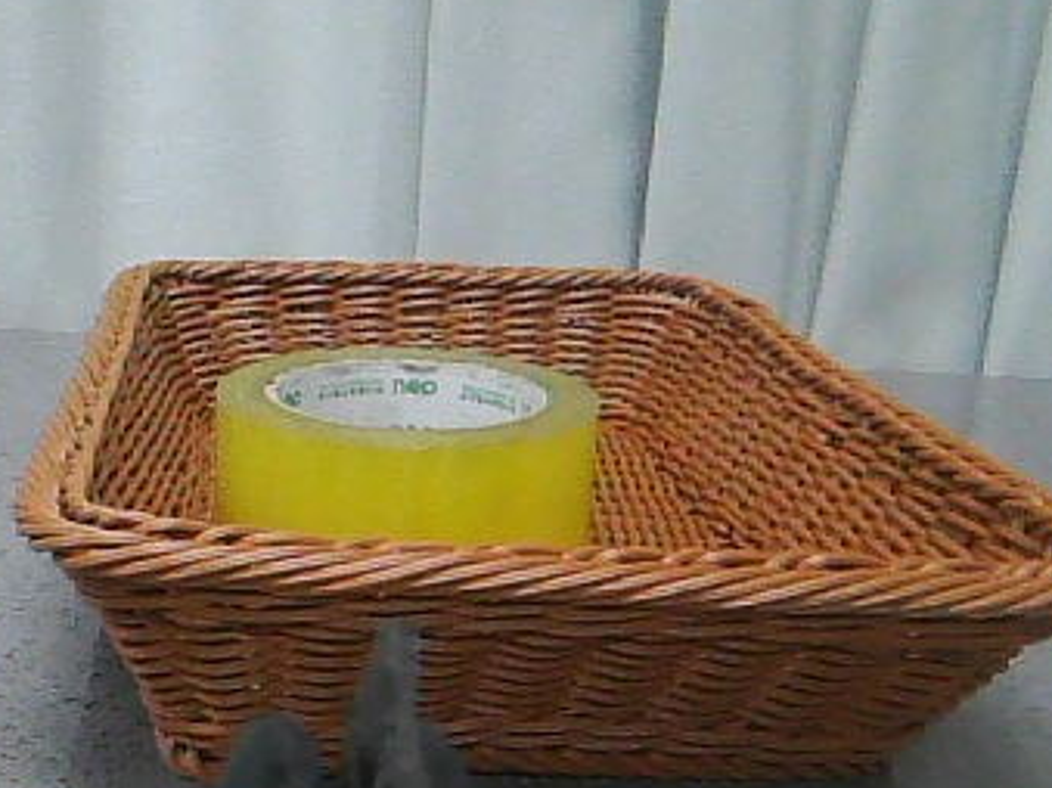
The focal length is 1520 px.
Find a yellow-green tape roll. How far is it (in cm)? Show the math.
Position in the image: (364, 442)
Opposite edges: (219, 434), (594, 453)
Size in pixels = √((594 - 219)² + (453 - 434)²) = 375 px
Physical size ≈ 10.3 cm
Distance = focal length × physical size / size in pixels = 1520 × 10.3 / 375 = 41.7 cm
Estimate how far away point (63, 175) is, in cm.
76.4
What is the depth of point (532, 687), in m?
0.324
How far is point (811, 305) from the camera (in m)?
0.802
